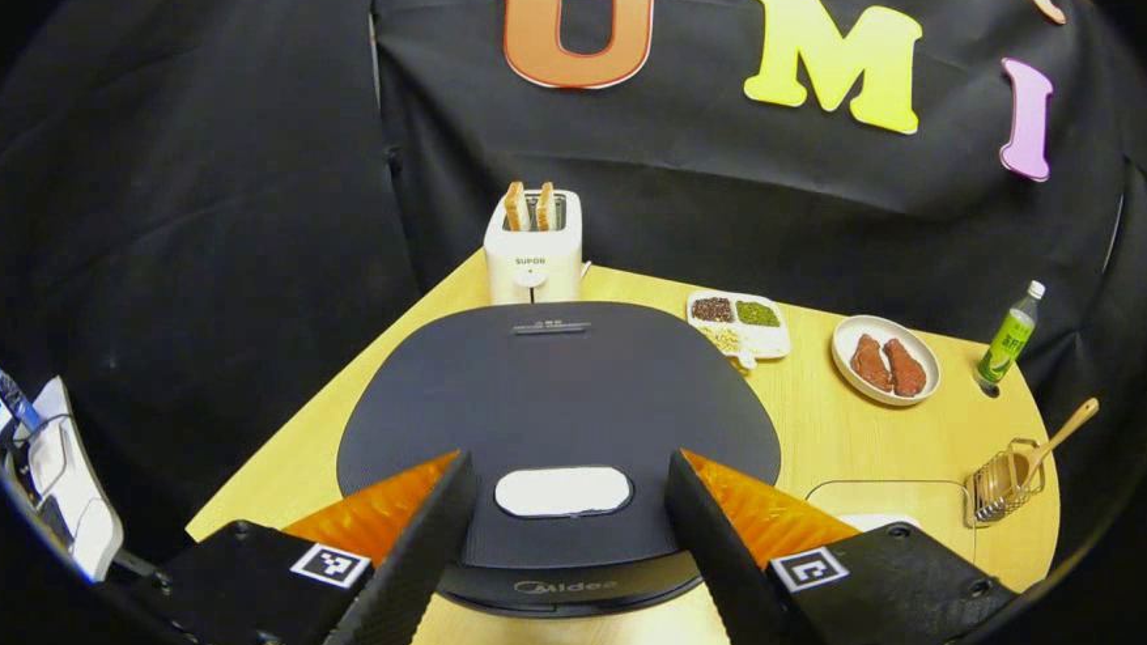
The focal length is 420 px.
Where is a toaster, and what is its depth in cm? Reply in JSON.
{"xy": [534, 245], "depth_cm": 45.1}
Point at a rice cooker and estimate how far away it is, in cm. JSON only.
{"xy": [560, 403], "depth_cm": 17.4}
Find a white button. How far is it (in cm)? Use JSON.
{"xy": [561, 492], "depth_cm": 13.3}
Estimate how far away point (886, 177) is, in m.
0.590
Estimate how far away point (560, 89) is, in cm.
65.9
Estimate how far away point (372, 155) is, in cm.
73.5
